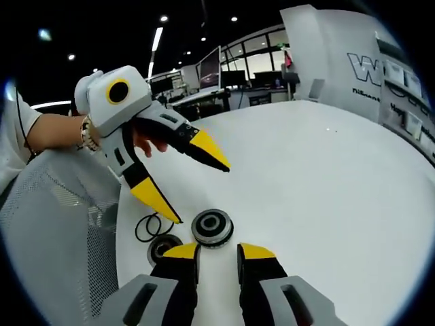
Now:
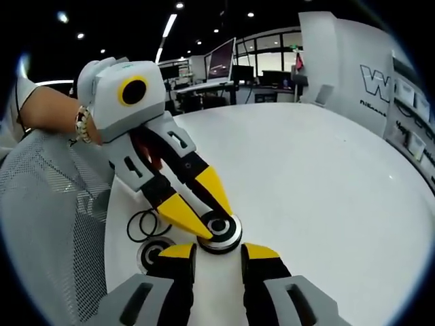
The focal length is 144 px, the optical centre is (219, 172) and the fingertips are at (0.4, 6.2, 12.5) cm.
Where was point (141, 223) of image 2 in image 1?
[147, 225]
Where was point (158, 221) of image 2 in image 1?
[162, 222]
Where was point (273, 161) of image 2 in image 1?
[265, 159]
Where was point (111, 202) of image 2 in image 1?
[119, 211]
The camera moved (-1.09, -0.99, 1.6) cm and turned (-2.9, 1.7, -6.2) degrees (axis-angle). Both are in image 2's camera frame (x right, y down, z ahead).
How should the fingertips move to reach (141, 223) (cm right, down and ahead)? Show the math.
In image 1: (147, 225)
Lens distortion: large, but it mostly cancels out here
Without the rotation = (147, 225) rotated by (2.9, -1.7, 6.2) degrees = (138, 209)
Shift in y = 209 − 223 = -14 px
Pixels from centre = 209 − 172 = 37 px
Depth = (focal length × move down − pixels from centre × move ahead) / shift = (144 × (-0.99) − 37 × 1.6) / (-14) = (-142.56 − 59.2) / (-14) = -201.76 / (-14) = 14.4 cm
Right of the camera ≈ -9.2 cm
Down from the camera ≈ 6.0 cm
Offset = (right, down, depth) − fingertips = (-9.2, 6.0, 14.4) − (0.4, 6.2, 12.5) = (-9.6, -0.2, 1.9) cm
If I closed now, would that point be between the fingertips? no
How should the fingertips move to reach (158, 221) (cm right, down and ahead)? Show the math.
In image 1: (162, 222)
Lens distortion: large, but it mostly cancels out here
Without the rotation = (162, 222) rotated by (2.9, -1.7, 6.2) degrees = (153, 208)
Shift in y = 208 − 221 = -13 px
Pixels from centre = 208 − 172 = 36 px
Depth = (focal length × move down − pixels from centre × move ahead) / shift = (144 × (-0.99) − 36 × 1.6) / (-13) = (-142.56 − 57.6) / (-13) = -200.16 / (-13) = 15.4 cm
Right of the camera ≈ -7.3 cm
Down from the camera ≈ 6.0 cm
Offset = (right, down, depth) − fingertips = (-7.3, 6.0, 15.4) − (0.4, 6.2, 12.5) = (-7.7, -0.2, 2.9) cm
If I closed now, would that point be between the fingertips? no
